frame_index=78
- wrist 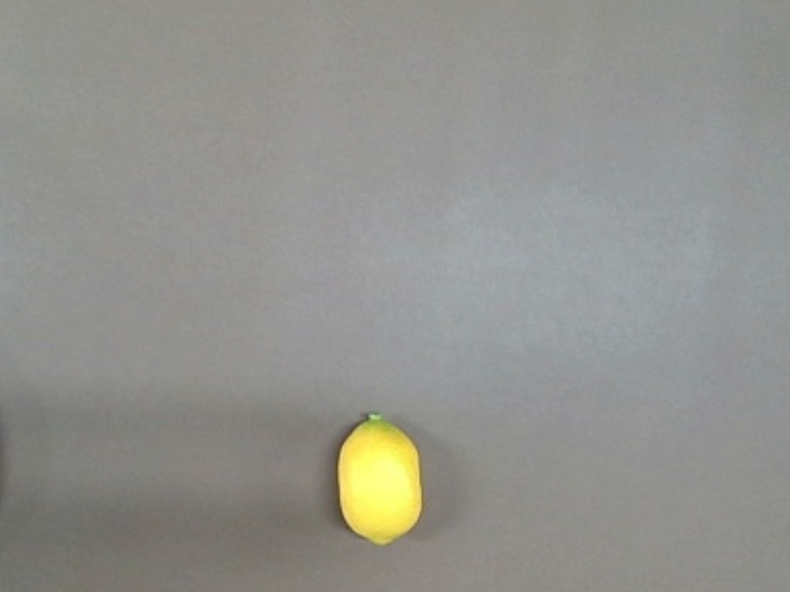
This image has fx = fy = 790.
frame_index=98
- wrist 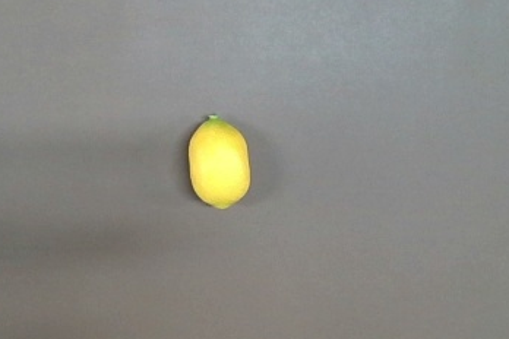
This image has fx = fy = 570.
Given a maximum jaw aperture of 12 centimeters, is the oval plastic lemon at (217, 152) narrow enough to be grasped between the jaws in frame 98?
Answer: Yes.
